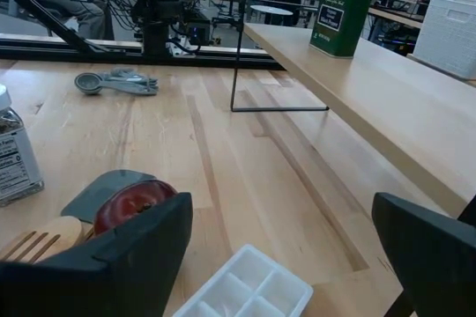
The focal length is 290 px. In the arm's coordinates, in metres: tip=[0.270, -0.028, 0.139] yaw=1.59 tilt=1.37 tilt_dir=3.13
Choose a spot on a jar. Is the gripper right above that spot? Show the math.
Jar: pixel (7, 173)
Spot straight below the gripper: below the image
Gap right in the image: about -0.227 m
Gap up in the image: about 0.128 m
Image right, in the arm's axes = (cos(yaw), sin(yaw)) = (cos(1.59), sin(1.59)) = (-0.019, 1.000)
Image up, in the arm's axes = (-sin(yaw), cos(yaw)) = (-1.000, -0.019)
Move = gap right * image right + gap up * image up = -0.227 * (-0.019, 1.000) + 0.128 * (-1.000, -0.019) = (-0.124, -0.229) m
New position = tip + move = (0.270, -0.028) + (-0.124, -0.229) = (0.146, -0.257) m
Length of the move = sqrt((-0.124)^2 + (-0.229)^2) = 0.260 m
Lined up (within 0.02 m)? 0.260 >= 0.02, so no
